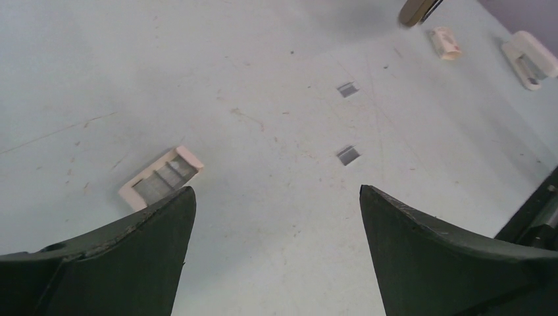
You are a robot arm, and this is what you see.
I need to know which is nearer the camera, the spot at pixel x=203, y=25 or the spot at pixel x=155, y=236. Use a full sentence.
Between the spot at pixel x=203, y=25 and the spot at pixel x=155, y=236, the lens is nearest to the spot at pixel x=155, y=236.
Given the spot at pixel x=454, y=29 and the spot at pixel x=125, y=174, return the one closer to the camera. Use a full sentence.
Out of the spot at pixel x=454, y=29 and the spot at pixel x=125, y=174, closest to the camera is the spot at pixel x=125, y=174.
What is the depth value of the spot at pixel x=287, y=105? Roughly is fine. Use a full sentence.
The spot at pixel x=287, y=105 lies at roughly 32 cm from the camera.
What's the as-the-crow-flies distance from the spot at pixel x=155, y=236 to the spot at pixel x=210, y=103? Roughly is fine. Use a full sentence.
The straight-line distance between the spot at pixel x=155, y=236 and the spot at pixel x=210, y=103 is 22 cm.
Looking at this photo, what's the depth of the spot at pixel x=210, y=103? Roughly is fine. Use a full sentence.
From the viewpoint of this photo, the spot at pixel x=210, y=103 is 30 cm away.
